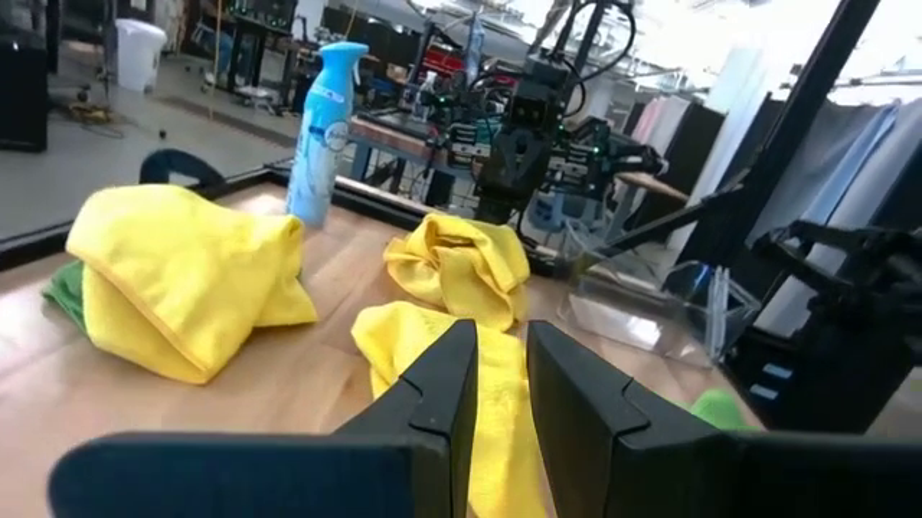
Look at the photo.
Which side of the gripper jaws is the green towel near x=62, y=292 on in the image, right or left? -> left
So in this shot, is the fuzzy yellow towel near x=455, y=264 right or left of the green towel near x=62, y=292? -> right
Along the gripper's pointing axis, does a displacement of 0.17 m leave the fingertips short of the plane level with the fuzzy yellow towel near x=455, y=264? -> yes
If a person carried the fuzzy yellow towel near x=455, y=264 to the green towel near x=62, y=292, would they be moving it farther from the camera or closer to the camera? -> closer
